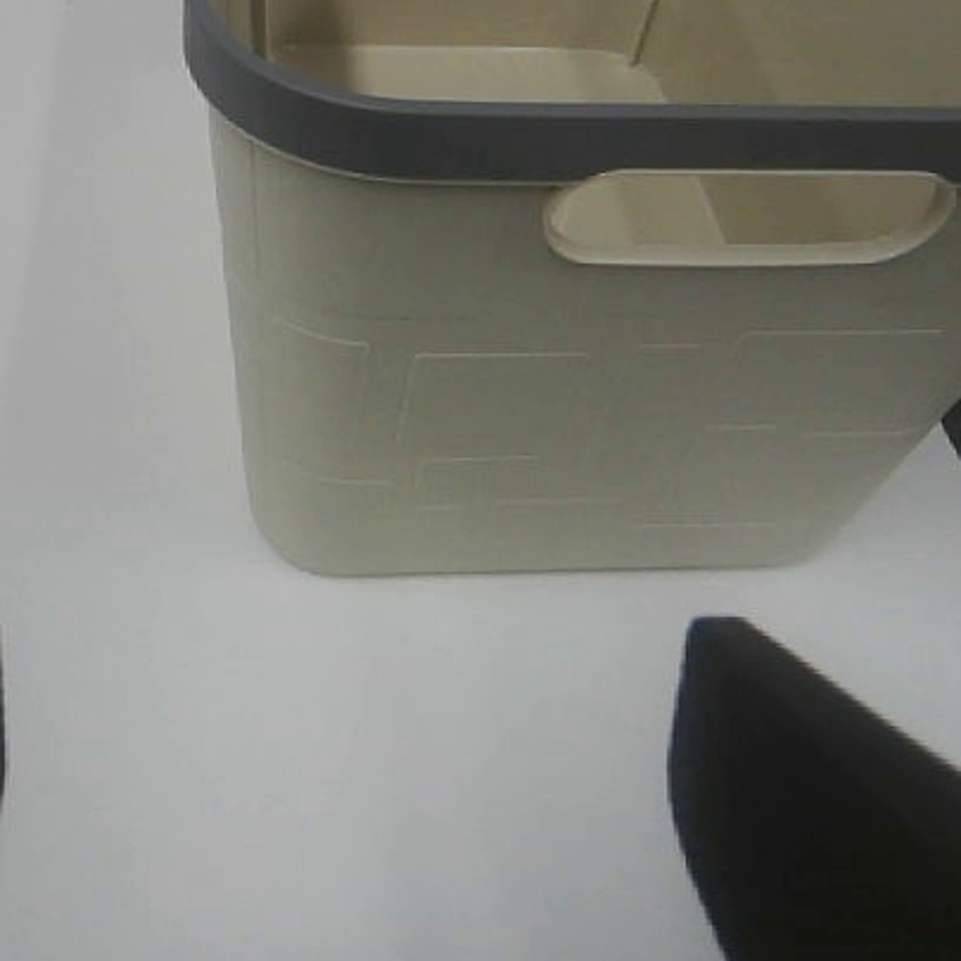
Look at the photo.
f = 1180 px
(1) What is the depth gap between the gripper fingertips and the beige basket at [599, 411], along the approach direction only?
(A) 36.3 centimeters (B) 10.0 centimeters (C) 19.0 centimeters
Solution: (C)
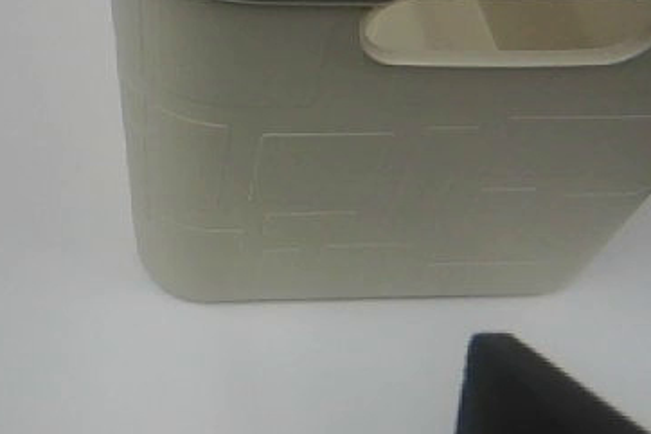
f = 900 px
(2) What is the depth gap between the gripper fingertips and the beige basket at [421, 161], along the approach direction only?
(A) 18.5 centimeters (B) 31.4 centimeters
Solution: (A)
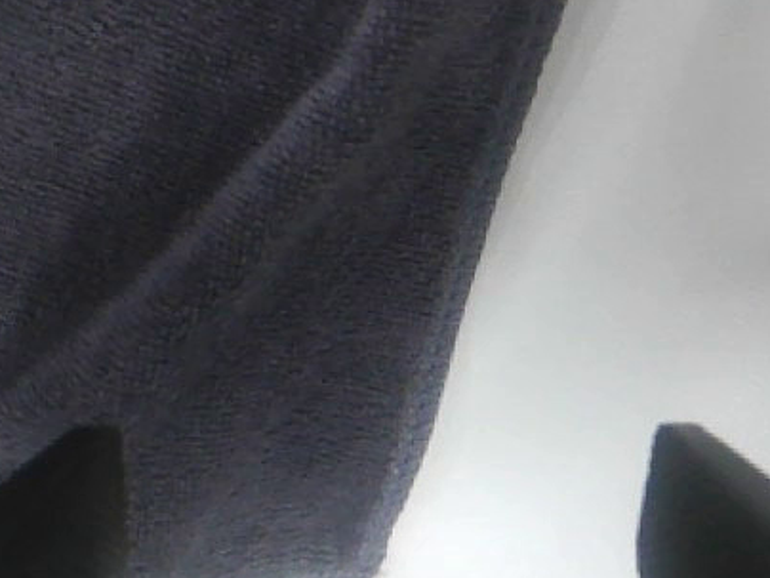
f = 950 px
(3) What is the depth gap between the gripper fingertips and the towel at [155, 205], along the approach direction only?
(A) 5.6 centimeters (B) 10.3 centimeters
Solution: (A)
